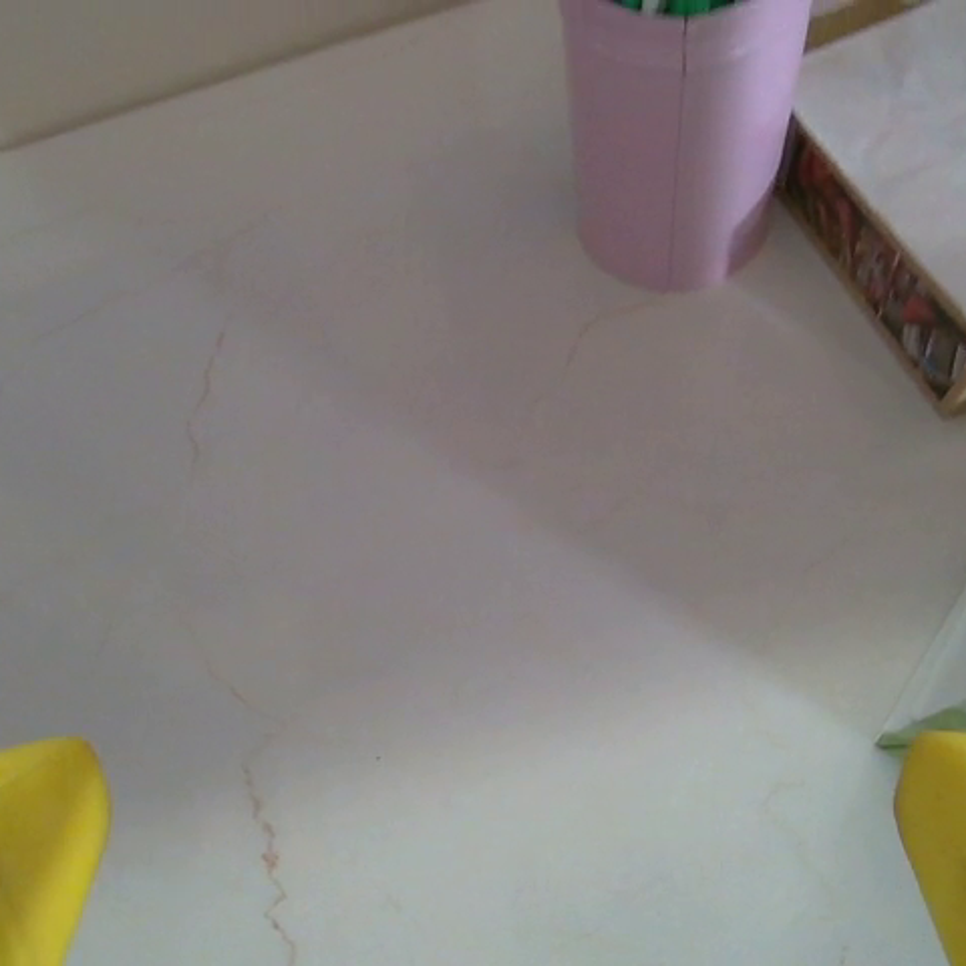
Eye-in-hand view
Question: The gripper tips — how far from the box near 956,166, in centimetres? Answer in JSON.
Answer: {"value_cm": 41.5}

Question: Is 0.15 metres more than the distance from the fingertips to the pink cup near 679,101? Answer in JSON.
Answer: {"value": false}

